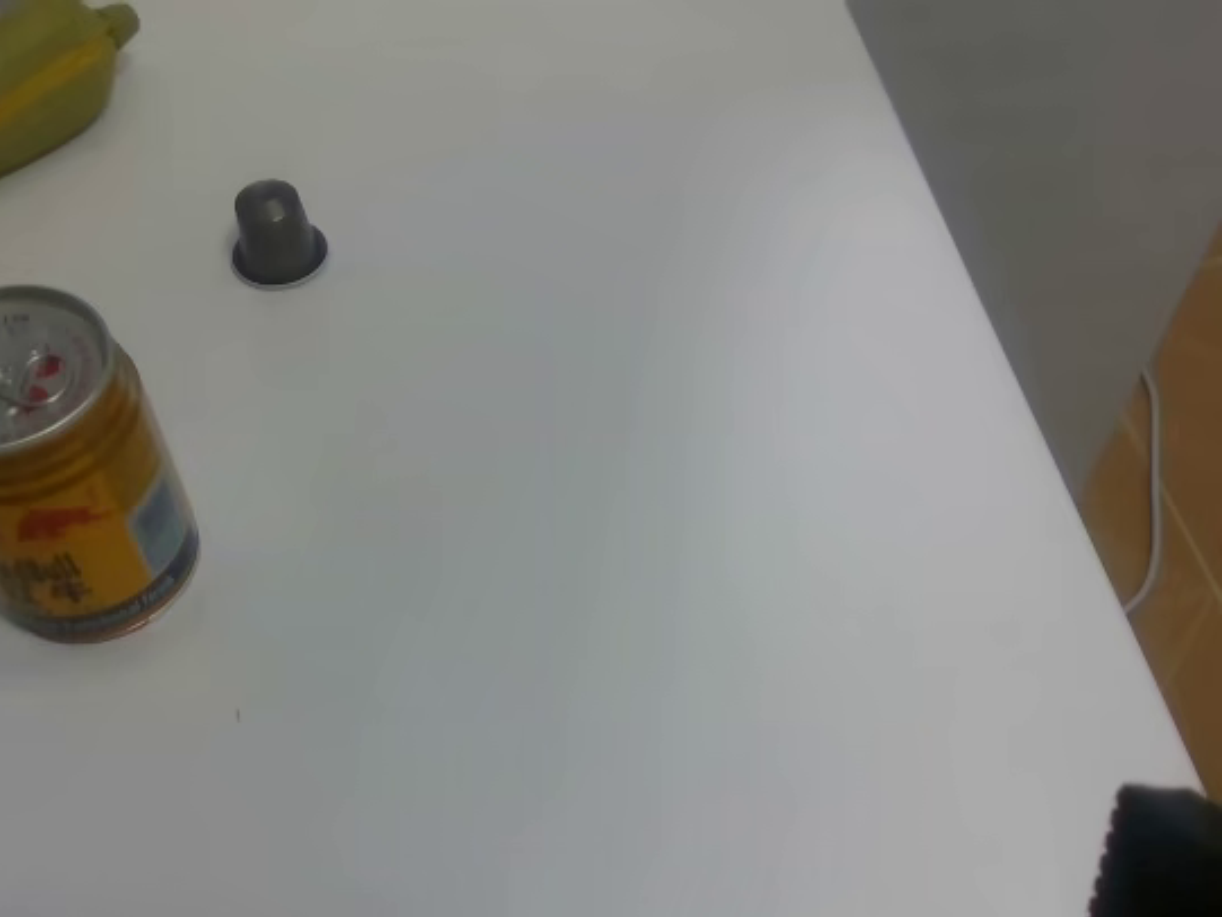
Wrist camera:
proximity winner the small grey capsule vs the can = the can
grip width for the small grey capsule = 33 mm
